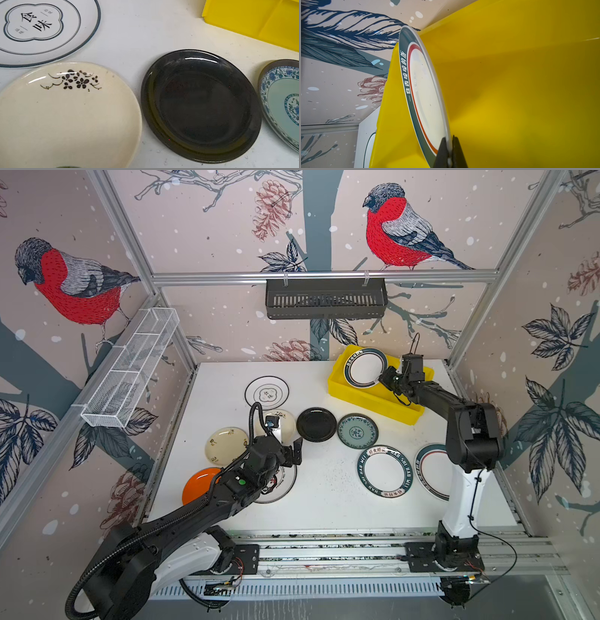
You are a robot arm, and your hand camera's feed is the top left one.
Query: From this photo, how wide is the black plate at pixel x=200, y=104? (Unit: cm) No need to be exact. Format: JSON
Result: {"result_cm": 15}
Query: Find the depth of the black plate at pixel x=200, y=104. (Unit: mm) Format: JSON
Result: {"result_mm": 299}
